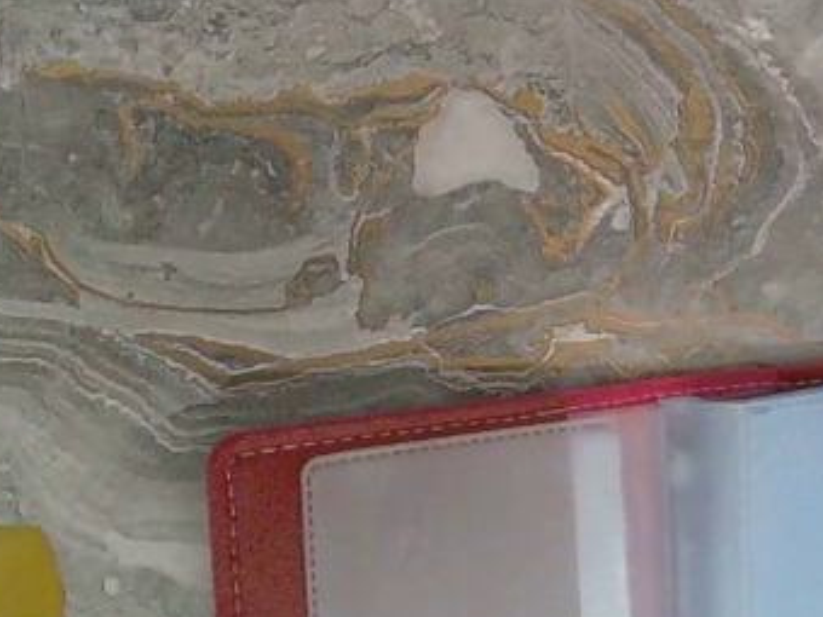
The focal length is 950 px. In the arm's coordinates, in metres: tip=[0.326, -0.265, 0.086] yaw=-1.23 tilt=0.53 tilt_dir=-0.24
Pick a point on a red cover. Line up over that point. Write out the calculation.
Red cover: pixel (255, 465)
Going straight down, the gripper lands at: (415, 440)
Offset right in the picture ≈ -0.025 m
Offset up in the picture ≈ -0.002 m
Picture right, in the arm's axes = (cos(yaw), sin(yaw)) = (cos(-1.23), sin(-1.23)) = (0.334, -0.942)
Picture up, in the arm's axes = (-sin(yaw), cos(yaw)) = (0.942, 0.334)
Move = offset right × picture right + offset up × picture up = -0.025 × (0.334, -0.942) + (-0.002) × (0.942, 0.334) = (-0.010, 0.023) m
New position = tip + move = (0.326, -0.265) + (-0.010, 0.023) = (0.316, -0.242) m
Distance to move = √((-0.010)² + 0.023²) = 0.025 m
Lined up before moving (within 0.02 m)? 0.025 ≥ 0.02, so no
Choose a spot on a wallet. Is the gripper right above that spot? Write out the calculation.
Wallet: pixel (712, 586)
Going straight down, the gripper lands at: (415, 440)
Offset right in the picture ≈ 0.055 m
Offset up in the picture ≈ -0.032 m
Picture right, in the arm's axes = (cos(yaw), sin(yaw)) = (cos(-1.23), sin(-1.23)) = (0.334, -0.942)
Picture up, in the arm's axes = (-sin(yaw), cos(yaw)) = (0.942, 0.334)
Move = offset right × picture right + offset up × picture up = 0.055 × (0.334, -0.942) + (-0.032) × (0.942, 0.334) = (-0.012, -0.062) m
New position = tip + move = (0.326, -0.265) + (-0.012, -0.062) = (0.314, -0.327) m
Distance to move = √((-0.012)² + (-0.062)²) = 0.063 m
Lined up (within 0.02 m)? 0.063 ≥ 0.02, so no
